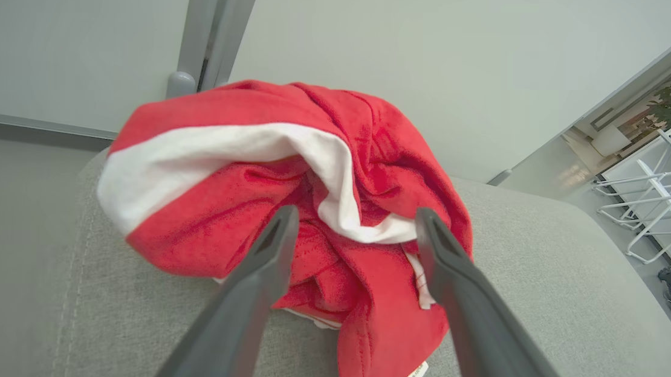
Between the clothing at (231, 173) and the grey seat at (563, 276), the one more in the foreground is the clothing.
Between point (279, 95) and point (502, 209), the one more in the foreground is point (279, 95).
Between point (54, 69) and point (307, 146), the one more in the foreground is point (307, 146).
Between point (58, 374) and point (647, 236), the one more in the foreground is point (58, 374).
